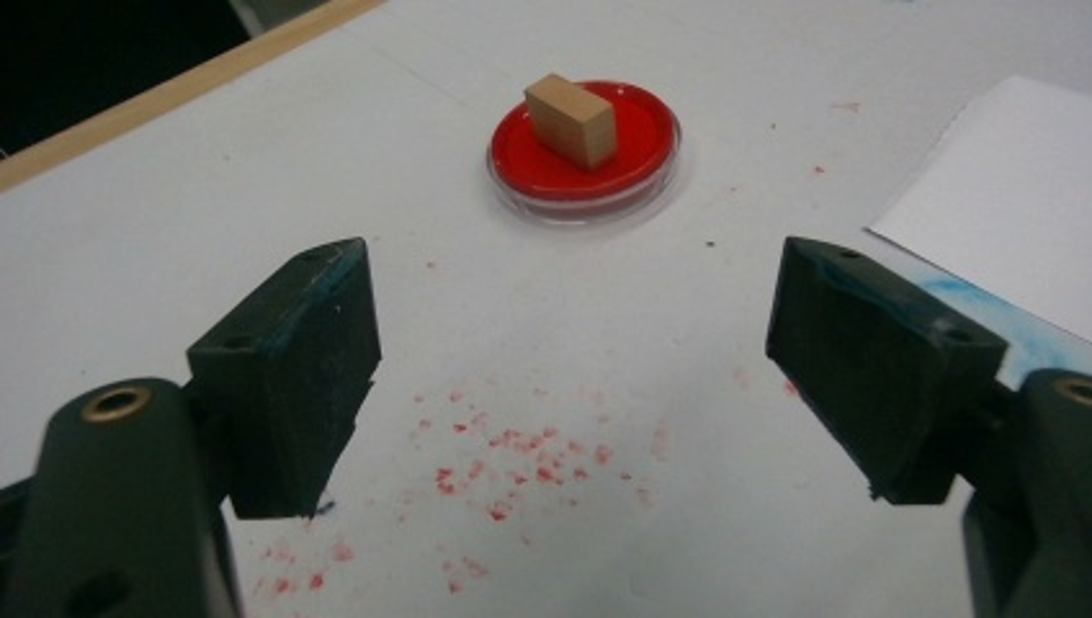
**Give me the depth of the small wood block. Say it as you would aloud.**
Eight inches

**Let's figure out how wide the small wood block is. Say it as you would aloud.**
One inch

